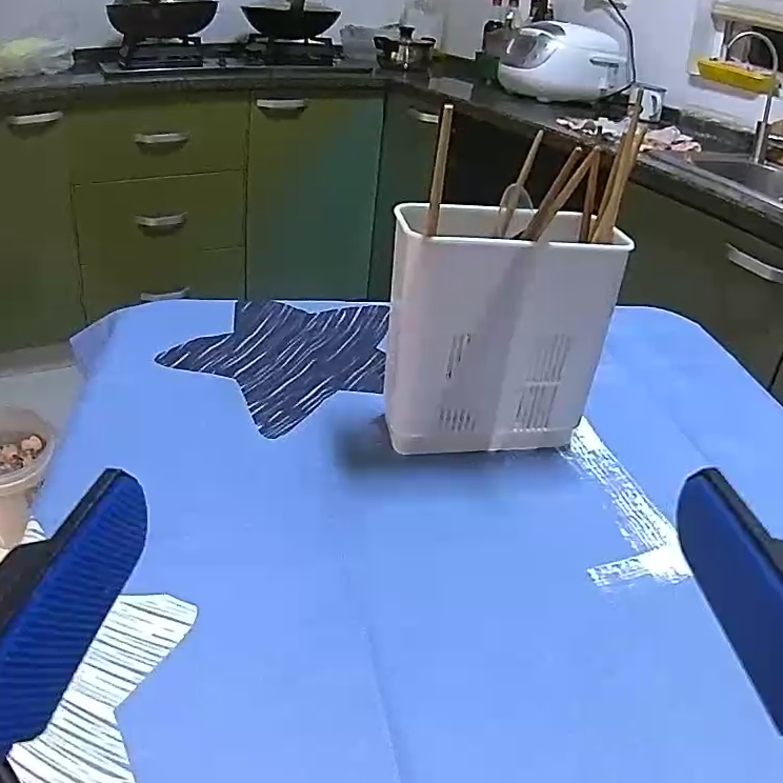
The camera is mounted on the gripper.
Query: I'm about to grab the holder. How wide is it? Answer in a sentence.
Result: The real-world width of the holder is close to 14.0 cm.
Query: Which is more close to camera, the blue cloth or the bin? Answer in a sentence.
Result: The blue cloth and the bin differ in depth, and the closer of them is the blue cloth.
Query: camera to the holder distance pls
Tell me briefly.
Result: Measured from the camera, the holder is 39.6 cm away.
